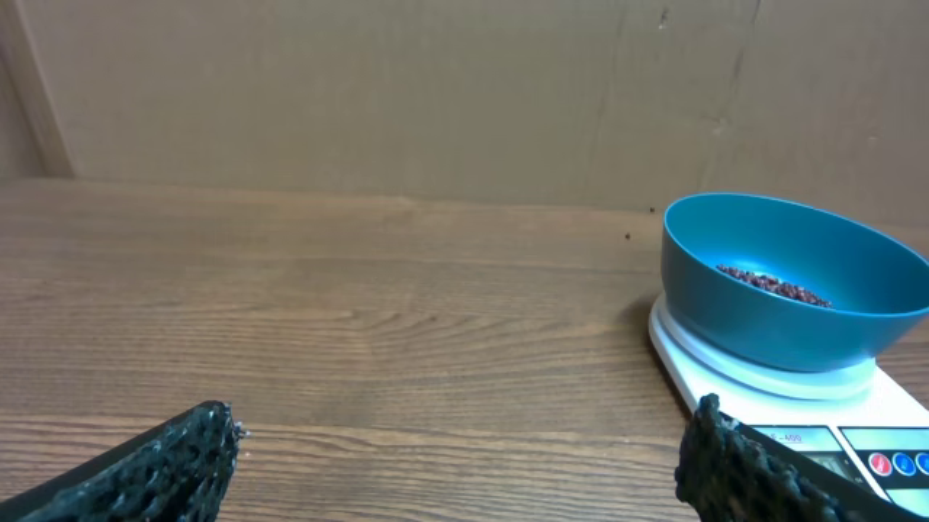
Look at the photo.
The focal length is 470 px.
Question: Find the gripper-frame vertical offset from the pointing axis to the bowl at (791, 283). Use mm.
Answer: Down: 112 mm.

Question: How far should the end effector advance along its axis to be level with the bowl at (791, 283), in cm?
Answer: About 27 cm.

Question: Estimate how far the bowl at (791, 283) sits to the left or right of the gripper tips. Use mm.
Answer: Right: 268 mm.

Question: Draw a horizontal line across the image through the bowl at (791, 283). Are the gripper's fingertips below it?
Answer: Yes.

